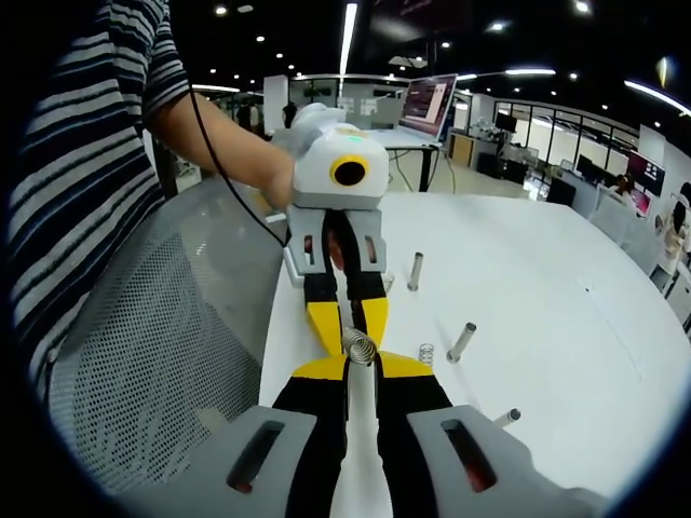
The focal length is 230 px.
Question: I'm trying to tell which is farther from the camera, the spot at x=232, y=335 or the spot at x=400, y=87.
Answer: The spot at x=400, y=87.

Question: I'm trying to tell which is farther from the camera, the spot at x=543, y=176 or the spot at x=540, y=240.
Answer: The spot at x=543, y=176.

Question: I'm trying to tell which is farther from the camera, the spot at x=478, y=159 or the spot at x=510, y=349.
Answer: The spot at x=478, y=159.

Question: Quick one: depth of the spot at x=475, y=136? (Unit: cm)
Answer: Roughly 405 centimeters.

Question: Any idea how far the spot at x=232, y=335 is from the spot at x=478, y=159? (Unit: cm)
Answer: Roughly 519 centimeters.

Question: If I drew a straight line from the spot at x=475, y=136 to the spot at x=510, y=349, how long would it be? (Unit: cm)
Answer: Roughly 534 centimeters.

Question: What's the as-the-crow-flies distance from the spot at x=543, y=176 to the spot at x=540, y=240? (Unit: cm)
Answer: Roughly 530 centimeters.

